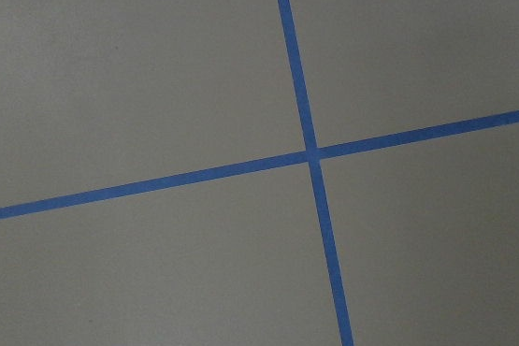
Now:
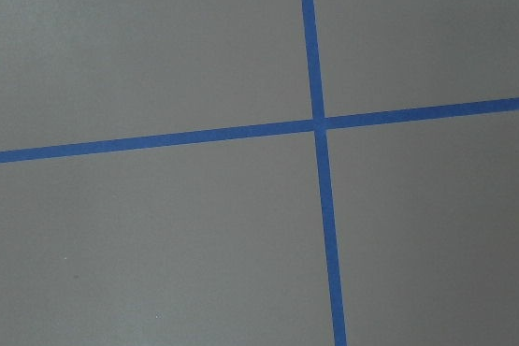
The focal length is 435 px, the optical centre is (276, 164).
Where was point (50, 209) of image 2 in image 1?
[60, 258]
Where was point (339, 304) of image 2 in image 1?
[348, 328]
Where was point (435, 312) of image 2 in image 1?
[441, 328]
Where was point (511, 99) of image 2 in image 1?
[495, 115]
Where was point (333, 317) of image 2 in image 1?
[342, 341]
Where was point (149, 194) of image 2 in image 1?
[154, 236]
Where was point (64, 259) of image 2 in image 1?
[78, 305]
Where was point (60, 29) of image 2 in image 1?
[57, 85]
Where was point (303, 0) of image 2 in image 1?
[286, 38]
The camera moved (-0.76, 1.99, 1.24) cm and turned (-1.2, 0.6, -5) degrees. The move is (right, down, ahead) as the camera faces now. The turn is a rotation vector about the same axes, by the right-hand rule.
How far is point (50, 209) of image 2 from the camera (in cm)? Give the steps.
Same point in image 1: (60, 258)
Lens distortion: small
With the camera's turn undone = (60, 258) rotated by (1.2, -0.6, 5) degrees = (48, 230)
Parallax in y = 230 − 209 = 21 px
Pixels from centre = 230 − 164 = 66 px
Depth = (focal length × move down − pixels from centre × move ahead) / parallax = (435 × 1.99 − 66 × 1.24) / 21 = (865.65 − 81.84) / 21 = 783.81 / 21 = 37.3 cm
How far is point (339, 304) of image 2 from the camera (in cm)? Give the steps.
Same point in image 1: (348, 328)
Lens distortion: small
With the camera's turn undone = (348, 328) rotated by (1.2, -0.6, 5) degrees = (329, 323)
Parallax in y = 323 − 304 = 19 px
Pixels from centre = 323 − 164 = 159 px
Depth = (focal length × move down − pixels from centre × move ahead) / parallax = (435 × 1.99 − 159 × 1.24) / 19 = (865.65 − 197.16) / 19 = 668.49 / 19 = 35.2 cm
